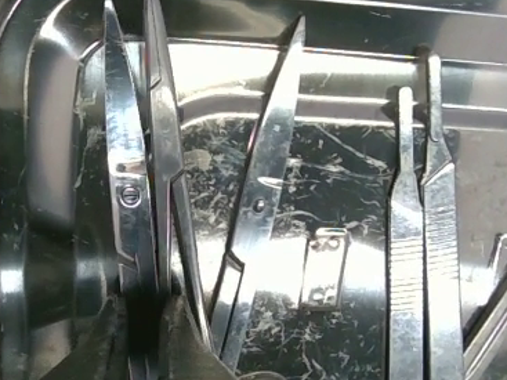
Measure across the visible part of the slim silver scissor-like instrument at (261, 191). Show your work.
Real size ≈ 1.1 cm
Opposite edges: (242, 187), (279, 196)
Apparent size = √((279 − 242)² + (196 − 187)²) = 38 px
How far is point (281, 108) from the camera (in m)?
0.14
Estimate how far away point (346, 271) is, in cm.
15.7
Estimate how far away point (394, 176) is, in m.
0.15
